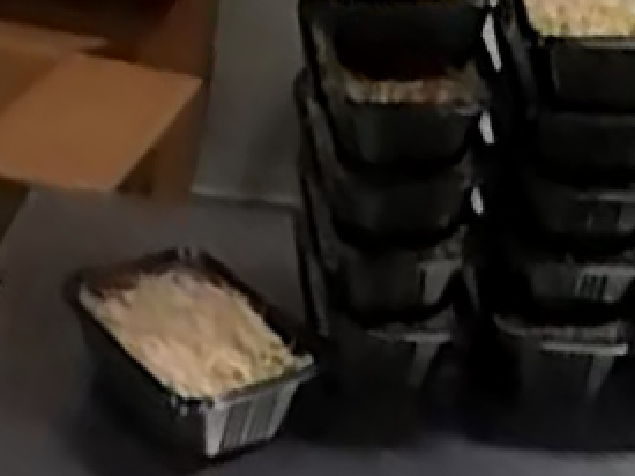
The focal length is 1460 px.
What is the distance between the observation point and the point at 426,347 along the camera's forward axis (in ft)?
3.46

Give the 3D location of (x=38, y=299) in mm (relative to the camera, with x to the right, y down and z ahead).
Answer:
(-207, 45, 1091)

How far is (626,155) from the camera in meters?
0.99

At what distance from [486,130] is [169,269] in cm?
25.4

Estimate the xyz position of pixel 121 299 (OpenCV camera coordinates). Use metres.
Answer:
(-0.138, 0.043, 1.035)

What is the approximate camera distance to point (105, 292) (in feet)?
3.41

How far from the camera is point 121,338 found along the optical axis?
39.87 inches

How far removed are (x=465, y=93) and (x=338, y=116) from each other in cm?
8.6

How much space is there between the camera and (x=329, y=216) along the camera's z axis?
39.75 inches

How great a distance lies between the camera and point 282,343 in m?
1.02

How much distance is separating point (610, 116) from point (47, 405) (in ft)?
1.45

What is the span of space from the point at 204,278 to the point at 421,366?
0.17 m

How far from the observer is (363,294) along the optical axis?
3.386 ft

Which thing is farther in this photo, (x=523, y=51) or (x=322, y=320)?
(x=322, y=320)

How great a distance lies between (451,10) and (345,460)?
32.0cm

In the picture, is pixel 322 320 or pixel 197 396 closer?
pixel 197 396

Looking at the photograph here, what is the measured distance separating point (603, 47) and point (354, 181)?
186 mm

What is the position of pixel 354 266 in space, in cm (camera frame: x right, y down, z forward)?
(2.6, 2.0, 101.3)

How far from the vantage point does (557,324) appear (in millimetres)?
1049

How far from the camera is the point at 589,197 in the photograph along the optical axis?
1.02 metres
